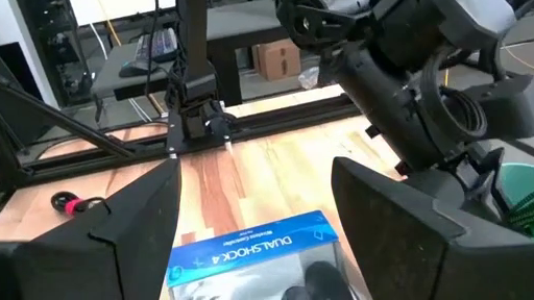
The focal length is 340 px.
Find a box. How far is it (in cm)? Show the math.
Location: (276, 55)
Opposite edges: (255, 65), (300, 55)
Span in pixels = sqrt((300 - 255)^2 + (65 - 55)^2) = 46 px
Actual span ≈ 44.4 cm
Depth = focal length * actual span / span in pixels = 340 * 44.4 / 46 = 328.2 cm
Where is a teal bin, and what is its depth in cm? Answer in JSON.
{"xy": [525, 176], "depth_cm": 34.9}
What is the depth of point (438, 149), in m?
0.270
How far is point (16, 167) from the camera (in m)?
0.618
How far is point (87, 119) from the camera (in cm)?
307.5
